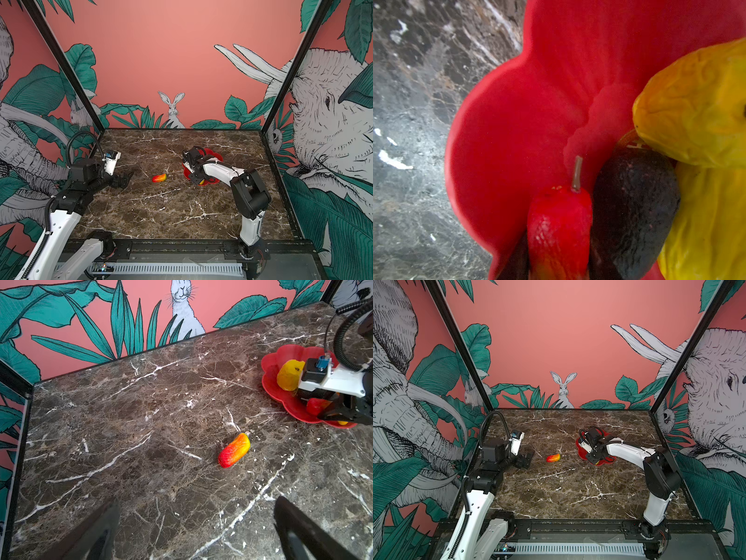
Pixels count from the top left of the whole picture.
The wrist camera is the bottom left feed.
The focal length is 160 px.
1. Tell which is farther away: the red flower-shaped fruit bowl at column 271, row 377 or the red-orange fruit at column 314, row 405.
The red flower-shaped fruit bowl.
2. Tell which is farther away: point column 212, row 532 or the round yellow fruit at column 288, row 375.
The round yellow fruit at column 288, row 375.
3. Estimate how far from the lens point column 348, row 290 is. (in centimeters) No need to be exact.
56 centimeters.
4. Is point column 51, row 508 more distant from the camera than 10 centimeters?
Yes.
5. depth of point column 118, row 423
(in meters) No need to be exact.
0.41 meters.
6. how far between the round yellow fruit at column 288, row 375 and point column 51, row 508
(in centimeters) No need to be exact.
57 centimeters.
